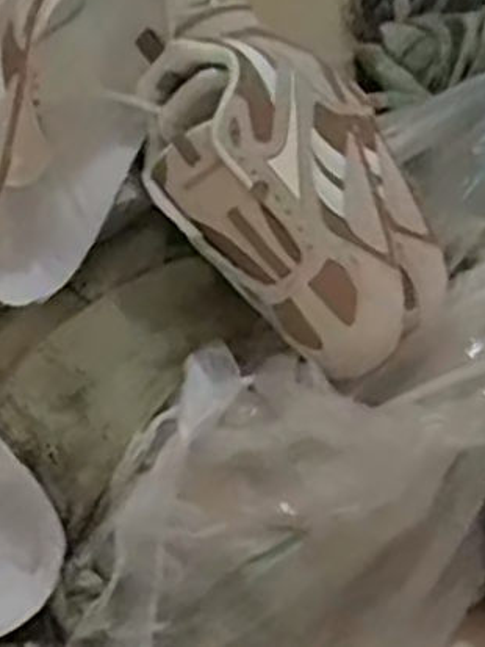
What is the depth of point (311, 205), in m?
0.67
